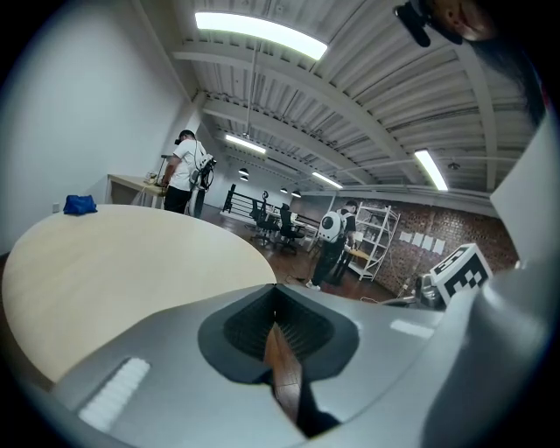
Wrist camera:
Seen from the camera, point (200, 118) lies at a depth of 2.253 m.
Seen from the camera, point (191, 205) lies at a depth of 1.289 m.
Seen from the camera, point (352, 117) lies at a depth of 1.376 m.
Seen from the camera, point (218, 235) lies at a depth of 0.703 m.
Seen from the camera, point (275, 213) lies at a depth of 3.781 m.
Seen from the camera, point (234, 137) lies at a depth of 2.914 m.
